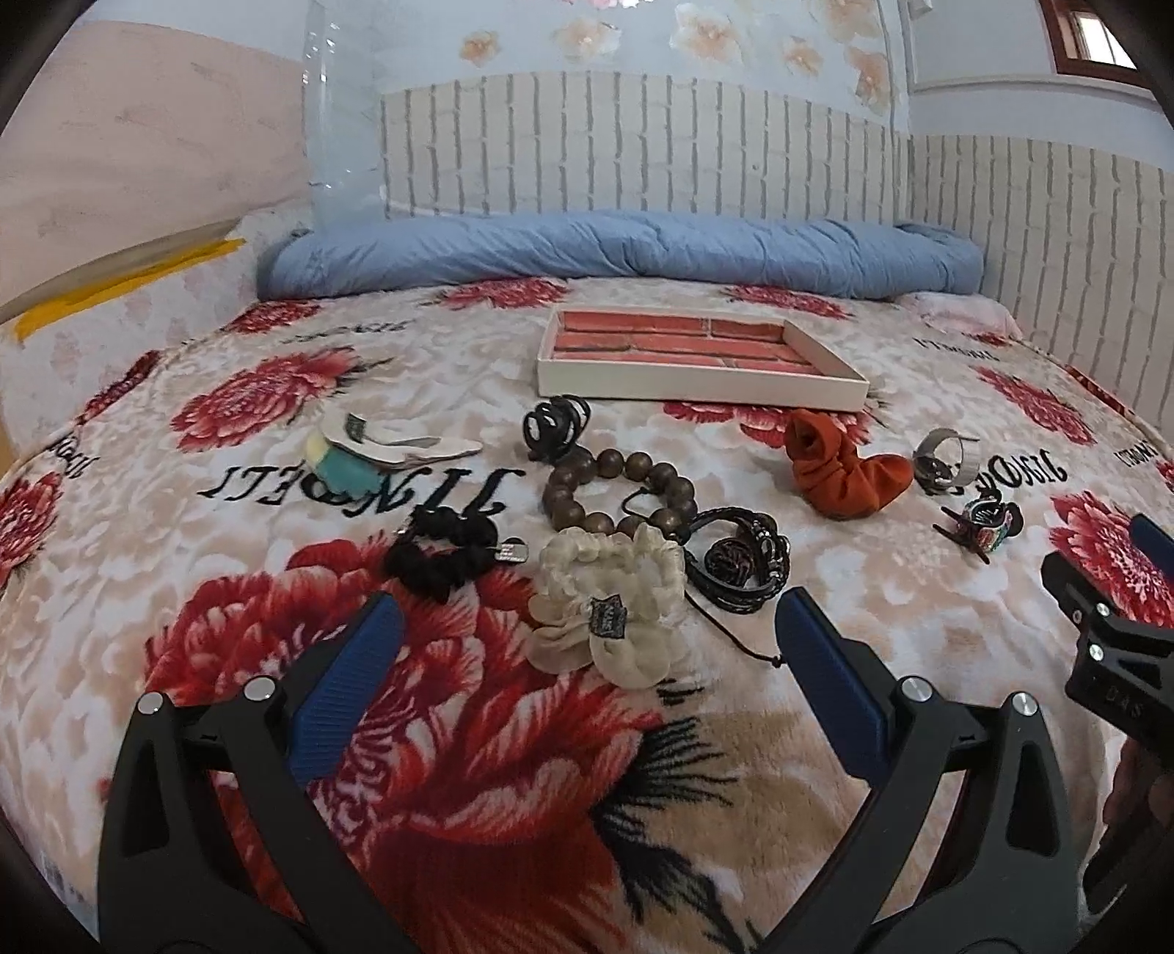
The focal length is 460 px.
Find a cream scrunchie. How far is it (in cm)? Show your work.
Location: (585, 568)
Edge pixels: (532, 597), (679, 610)
Size in the image = √((679 − 532)² + (610 − 597)²) = 148 px
Actual size ≈ 6.4 cm
Distance = focal length × actual size / size in the image = 460 × 6.4 / 148 = 19.9 cm
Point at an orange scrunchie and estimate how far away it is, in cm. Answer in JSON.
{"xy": [841, 485], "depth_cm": 25.4}
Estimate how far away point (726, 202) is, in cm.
121.9
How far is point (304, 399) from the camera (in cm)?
40.6
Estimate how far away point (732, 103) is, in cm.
102.5
